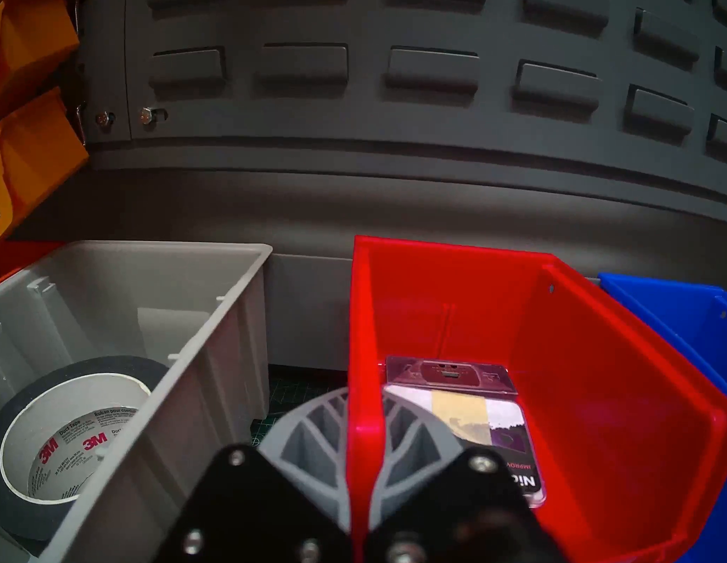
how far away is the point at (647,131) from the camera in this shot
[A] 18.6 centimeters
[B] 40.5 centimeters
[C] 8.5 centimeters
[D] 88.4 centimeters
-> [A]
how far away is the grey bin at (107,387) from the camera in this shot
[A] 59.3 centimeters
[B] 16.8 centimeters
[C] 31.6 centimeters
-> [B]
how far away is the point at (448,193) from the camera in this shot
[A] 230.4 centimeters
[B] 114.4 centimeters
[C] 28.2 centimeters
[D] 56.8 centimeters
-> [C]
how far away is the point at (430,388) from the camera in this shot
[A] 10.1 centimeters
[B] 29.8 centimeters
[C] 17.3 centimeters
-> [C]
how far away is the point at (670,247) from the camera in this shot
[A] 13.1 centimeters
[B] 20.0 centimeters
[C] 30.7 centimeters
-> [C]
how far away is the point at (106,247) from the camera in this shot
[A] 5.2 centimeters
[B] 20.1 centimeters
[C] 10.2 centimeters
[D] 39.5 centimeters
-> [B]
